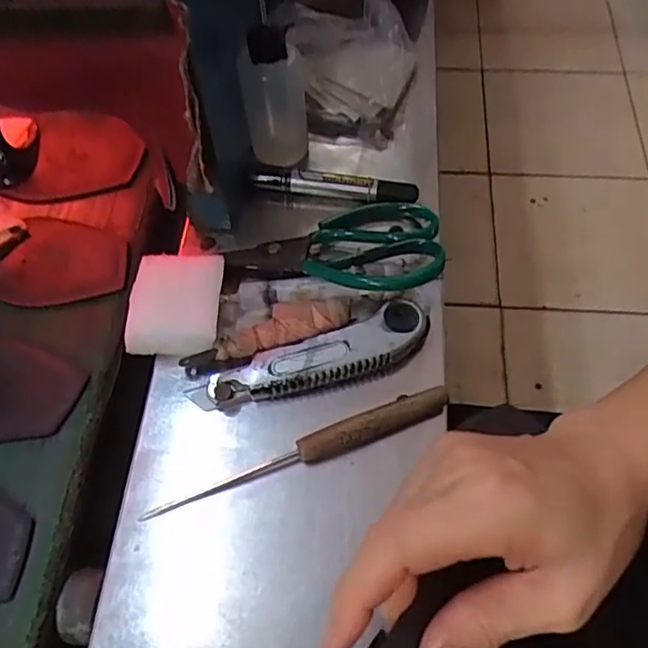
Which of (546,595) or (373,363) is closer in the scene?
(546,595)

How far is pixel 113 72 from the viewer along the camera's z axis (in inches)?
13.95

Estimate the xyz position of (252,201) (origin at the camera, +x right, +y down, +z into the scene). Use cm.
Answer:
(-5.9, -10.1, 50.6)

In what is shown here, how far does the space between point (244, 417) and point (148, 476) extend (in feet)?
0.229

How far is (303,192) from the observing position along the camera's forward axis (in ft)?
1.643

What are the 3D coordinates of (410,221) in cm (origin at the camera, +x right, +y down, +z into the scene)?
(6.8, -8.1, 48.5)

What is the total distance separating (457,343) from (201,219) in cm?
98.4

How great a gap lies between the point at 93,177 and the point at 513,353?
1.050 meters

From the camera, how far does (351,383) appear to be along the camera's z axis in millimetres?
421

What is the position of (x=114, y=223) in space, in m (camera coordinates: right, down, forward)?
(-0.177, -0.085, 0.520)

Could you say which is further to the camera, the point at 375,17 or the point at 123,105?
the point at 375,17

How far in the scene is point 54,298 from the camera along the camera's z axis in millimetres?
473

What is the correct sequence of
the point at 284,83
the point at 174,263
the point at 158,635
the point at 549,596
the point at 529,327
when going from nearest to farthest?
1. the point at 549,596
2. the point at 158,635
3. the point at 174,263
4. the point at 284,83
5. the point at 529,327

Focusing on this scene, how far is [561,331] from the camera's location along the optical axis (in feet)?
4.471

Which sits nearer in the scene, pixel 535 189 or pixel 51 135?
pixel 51 135

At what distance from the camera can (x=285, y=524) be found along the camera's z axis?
369mm

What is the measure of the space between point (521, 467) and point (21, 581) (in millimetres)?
310

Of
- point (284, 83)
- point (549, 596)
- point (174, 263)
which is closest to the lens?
point (549, 596)

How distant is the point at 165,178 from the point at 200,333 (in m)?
0.112

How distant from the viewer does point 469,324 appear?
1.389 metres

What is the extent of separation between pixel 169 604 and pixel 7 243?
319 mm

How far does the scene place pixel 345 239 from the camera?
1.525 feet

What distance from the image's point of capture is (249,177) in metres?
0.499
